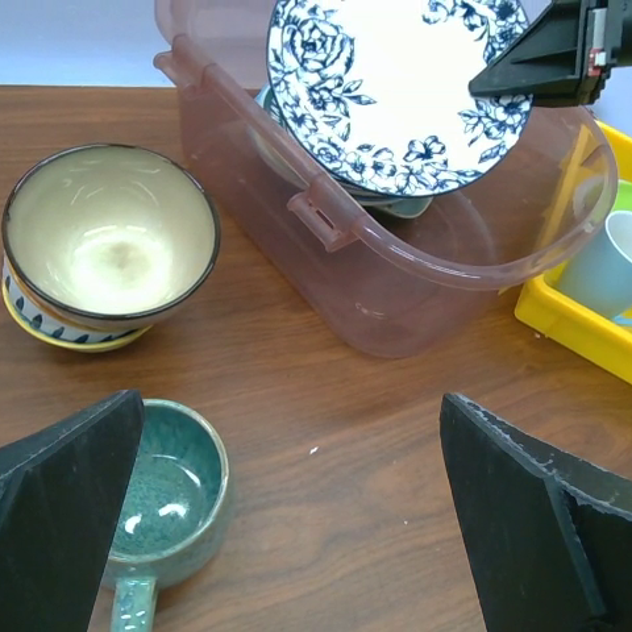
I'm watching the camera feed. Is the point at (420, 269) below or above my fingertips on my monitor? Above.
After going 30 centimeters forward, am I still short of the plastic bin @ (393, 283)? Nope.
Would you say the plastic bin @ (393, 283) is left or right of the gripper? right
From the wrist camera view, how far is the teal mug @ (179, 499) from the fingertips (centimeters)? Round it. 24
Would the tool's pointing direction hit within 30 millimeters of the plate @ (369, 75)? Nope.
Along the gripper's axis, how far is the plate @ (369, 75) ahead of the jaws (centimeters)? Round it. 34
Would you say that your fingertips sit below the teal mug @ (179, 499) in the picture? Nope.
